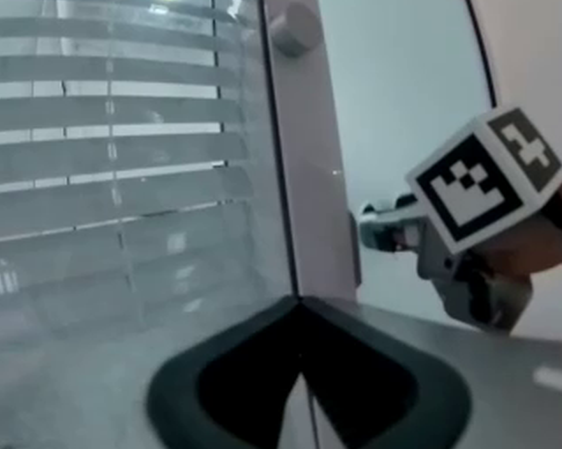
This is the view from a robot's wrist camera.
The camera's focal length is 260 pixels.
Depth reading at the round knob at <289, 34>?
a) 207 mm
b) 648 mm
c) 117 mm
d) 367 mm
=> c
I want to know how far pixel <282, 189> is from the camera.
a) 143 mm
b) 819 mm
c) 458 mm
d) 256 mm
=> a
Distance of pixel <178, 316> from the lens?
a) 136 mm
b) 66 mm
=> a
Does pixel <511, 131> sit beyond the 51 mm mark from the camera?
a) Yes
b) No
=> a
